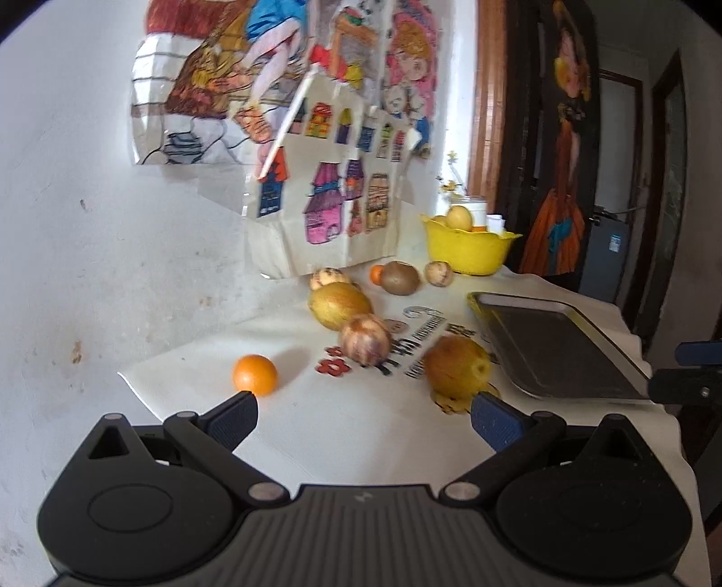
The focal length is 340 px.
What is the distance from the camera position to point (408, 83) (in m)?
0.52

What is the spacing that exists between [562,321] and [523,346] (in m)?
0.15

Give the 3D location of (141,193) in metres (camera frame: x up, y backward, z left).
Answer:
(0.099, -0.222, 0.186)

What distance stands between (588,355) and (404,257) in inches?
16.70

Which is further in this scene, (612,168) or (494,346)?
(612,168)

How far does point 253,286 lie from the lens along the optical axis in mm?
367

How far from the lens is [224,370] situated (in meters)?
0.27

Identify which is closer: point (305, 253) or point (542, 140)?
point (305, 253)

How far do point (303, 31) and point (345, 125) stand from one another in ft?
0.49

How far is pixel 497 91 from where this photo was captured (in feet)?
2.04

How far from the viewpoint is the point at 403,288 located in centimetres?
49.3

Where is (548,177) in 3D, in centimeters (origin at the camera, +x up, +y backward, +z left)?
(46.6, -96.3, -63.9)

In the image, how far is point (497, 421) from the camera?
11.2 centimetres

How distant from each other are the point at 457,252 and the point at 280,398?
1.598 ft

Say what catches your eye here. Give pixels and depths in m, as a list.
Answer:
- metal tray [560, 352]: 0.370 m
- desk [361, 443]: 0.216 m
- yellow fruit [459, 217]: 0.584 m

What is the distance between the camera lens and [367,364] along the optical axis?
0.30m

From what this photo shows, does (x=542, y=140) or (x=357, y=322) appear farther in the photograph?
(x=542, y=140)

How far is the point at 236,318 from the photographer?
1.173ft
